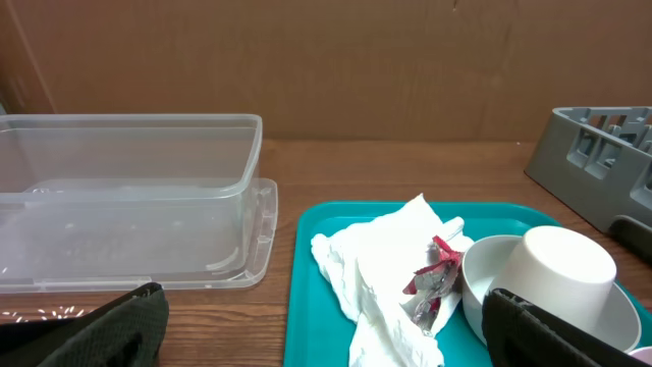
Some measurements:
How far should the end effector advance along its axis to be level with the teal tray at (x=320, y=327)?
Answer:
Approx. 12.0 centimetres
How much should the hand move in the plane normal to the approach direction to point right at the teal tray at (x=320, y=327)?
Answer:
Left by 0.6 centimetres; down by 15.1 centimetres
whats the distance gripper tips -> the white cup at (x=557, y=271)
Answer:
Approx. 19.4 centimetres
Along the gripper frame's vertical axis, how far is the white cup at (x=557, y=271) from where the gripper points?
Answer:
Down by 7.3 centimetres
